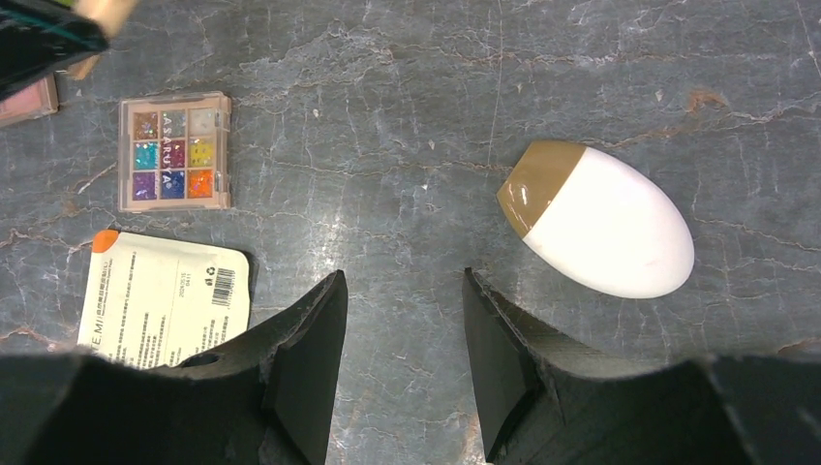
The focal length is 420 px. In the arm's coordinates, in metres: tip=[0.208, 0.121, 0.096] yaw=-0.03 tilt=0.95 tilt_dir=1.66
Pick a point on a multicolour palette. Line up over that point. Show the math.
Multicolour palette: pixel (175, 128)
Spot straight below the gripper: (431, 272)
Gap right in the picture ~ -0.159 m
Gap up in the picture ~ 0.088 m
Picture right, in the arm's axes = (cos(yaw), sin(yaw)) = (cos(-0.03), sin(-0.03)) = (1.000, -0.030)
Picture up, in the arm's axes = (-sin(yaw), cos(yaw)) = (0.030, 1.000)
Move = gap right * picture right + gap up * picture up = -0.159 * (1.000, -0.030) + 0.088 * (0.030, 1.000) = (-0.156, 0.093) m
New position = tip + move = (0.208, 0.121) + (-0.156, 0.093) = (0.052, 0.214) m
Length of the move = sqrt((-0.156)**2 + 0.093**2) = 0.182 m
Lined up before moving (within 0.02 m)? 0.182 >= 0.02, so no
